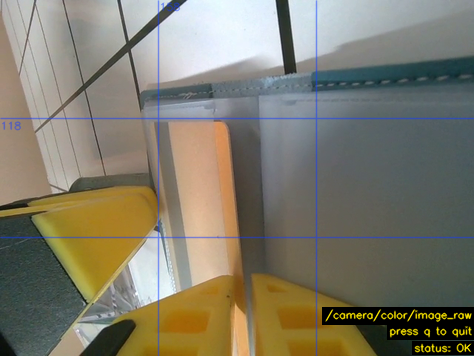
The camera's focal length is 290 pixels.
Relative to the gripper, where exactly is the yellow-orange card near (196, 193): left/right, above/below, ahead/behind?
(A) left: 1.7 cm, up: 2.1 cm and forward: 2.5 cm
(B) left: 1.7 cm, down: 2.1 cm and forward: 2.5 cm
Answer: (A)
